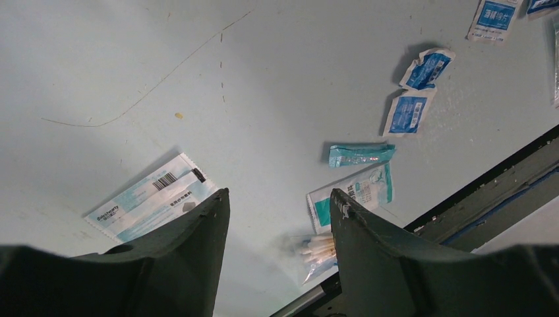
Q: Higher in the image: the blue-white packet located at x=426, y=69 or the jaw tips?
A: The blue-white packet located at x=426, y=69.
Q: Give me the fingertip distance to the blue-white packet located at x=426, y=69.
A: 207 mm.
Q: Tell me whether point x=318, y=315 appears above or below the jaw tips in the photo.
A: Below.
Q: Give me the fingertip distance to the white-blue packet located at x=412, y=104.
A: 201 mm.
